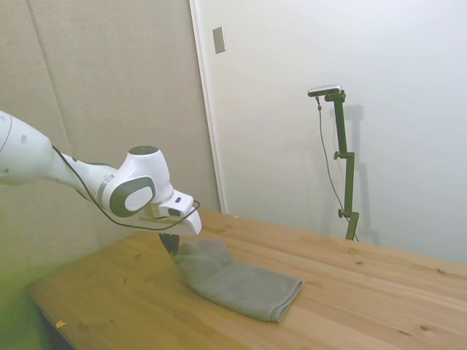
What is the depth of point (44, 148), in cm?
47.0
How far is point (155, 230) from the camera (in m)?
0.797
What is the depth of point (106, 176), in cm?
64.6
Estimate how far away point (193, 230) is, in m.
0.759
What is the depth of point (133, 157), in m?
0.649
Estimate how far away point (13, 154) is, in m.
0.428
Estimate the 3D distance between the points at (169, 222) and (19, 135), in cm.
41.2
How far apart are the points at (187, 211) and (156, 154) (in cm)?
16.2
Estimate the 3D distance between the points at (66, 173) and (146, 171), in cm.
16.6
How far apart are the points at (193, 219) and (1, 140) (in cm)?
43.6
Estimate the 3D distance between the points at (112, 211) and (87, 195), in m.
0.095
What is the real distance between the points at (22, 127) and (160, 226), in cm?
42.1
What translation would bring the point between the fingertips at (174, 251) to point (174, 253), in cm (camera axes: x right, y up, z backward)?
0.3, -0.1, 1.4
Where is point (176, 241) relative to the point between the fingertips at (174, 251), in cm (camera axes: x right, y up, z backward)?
1.3, 3.8, 3.0
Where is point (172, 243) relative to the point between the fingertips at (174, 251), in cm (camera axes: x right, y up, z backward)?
0.4, 3.5, 3.7
